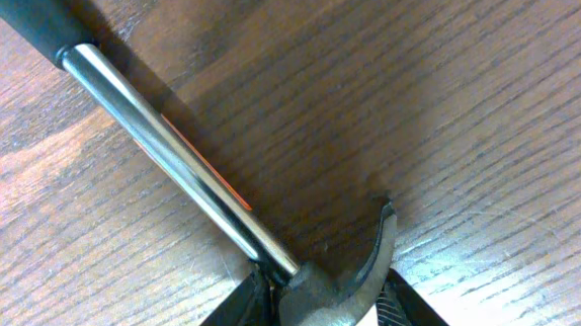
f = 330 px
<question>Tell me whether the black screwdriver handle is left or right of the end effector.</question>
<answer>left</answer>
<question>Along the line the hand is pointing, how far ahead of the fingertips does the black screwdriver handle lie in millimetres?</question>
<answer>20mm.</answer>
